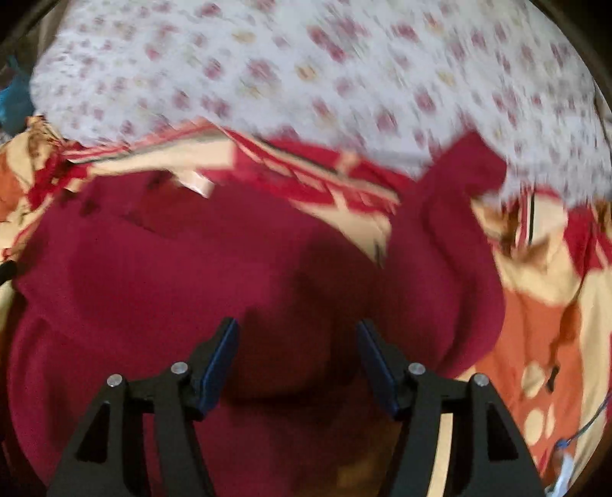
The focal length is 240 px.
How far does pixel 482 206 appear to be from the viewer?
237 mm

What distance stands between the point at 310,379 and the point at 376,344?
2.16 inches

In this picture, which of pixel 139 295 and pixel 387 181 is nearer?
pixel 139 295

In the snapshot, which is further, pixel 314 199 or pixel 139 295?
pixel 314 199

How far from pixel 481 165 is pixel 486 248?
0.402 feet

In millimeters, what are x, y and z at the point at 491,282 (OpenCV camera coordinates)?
(155, 17, 137)

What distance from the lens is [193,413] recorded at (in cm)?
6.1

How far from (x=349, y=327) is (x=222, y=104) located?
0.901 ft

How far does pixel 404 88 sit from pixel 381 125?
0.061 meters

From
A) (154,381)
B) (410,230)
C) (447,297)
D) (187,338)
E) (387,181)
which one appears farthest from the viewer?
(387,181)

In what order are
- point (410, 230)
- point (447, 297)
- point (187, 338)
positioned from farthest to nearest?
point (410, 230) > point (447, 297) > point (187, 338)

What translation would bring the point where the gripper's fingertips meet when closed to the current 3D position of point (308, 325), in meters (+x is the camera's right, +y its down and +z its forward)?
(0.007, 0.004, 0.012)

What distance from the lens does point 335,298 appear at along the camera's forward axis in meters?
0.156

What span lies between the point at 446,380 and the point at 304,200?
0.668 ft

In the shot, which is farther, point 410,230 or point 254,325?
point 410,230

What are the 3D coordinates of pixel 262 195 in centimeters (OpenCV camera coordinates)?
(-3.2, -6.3, 21.9)

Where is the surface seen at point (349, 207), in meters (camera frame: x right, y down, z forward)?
(0.055, -0.055, 0.232)

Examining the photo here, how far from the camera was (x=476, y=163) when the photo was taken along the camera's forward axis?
0.640 ft

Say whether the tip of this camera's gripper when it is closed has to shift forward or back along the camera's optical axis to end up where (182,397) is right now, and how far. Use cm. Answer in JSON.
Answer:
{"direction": "back", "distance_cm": 6.7}

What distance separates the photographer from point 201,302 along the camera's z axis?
151 mm

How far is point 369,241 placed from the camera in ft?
0.674

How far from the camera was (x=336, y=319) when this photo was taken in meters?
0.148

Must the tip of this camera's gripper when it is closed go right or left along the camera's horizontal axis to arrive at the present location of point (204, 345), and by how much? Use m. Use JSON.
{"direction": "left", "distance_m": 0.040}

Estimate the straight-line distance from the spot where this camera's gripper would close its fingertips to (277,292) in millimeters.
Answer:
32

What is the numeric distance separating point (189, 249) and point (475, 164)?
0.313 m

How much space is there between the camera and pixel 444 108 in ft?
0.629

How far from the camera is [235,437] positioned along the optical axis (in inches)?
4.11
